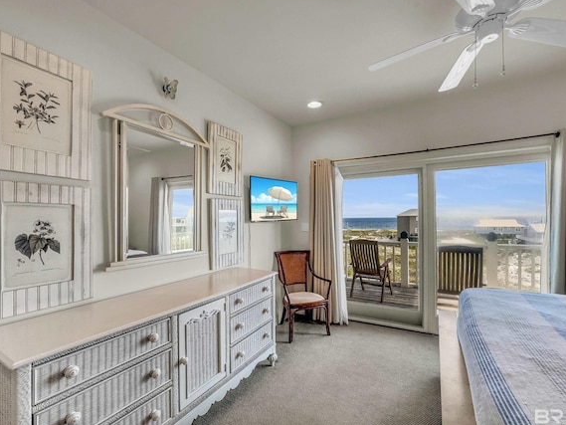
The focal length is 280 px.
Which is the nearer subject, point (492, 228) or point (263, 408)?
point (263, 408)

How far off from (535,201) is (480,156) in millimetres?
652

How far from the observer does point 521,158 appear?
2767mm

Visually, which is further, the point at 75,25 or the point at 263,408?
the point at 263,408

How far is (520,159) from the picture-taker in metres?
2.77

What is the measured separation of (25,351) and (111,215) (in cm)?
88

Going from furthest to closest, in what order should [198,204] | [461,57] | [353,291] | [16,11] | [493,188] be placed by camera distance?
[353,291] → [493,188] → [198,204] → [461,57] → [16,11]

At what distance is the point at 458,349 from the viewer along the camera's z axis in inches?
75.8

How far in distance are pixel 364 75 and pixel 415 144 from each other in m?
1.06

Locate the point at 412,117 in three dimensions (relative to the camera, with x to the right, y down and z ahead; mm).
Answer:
(1453, -1062, 3135)

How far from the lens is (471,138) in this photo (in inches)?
112

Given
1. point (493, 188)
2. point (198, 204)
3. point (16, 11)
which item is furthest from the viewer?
point (493, 188)

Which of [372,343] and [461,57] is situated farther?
[372,343]

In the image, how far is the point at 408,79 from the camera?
2599mm

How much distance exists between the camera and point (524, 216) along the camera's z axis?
277 centimetres

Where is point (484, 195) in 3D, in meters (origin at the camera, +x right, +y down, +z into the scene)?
(2.12, -0.18, 2.92)

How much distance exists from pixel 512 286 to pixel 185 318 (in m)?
3.20

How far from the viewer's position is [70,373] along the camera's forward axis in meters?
1.12

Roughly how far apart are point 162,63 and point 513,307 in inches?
118

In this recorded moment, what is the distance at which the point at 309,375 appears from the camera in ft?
7.58

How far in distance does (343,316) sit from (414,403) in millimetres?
1495

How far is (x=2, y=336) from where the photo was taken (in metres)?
1.18

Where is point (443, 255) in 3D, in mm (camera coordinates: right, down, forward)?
(1801, 481, 3130)
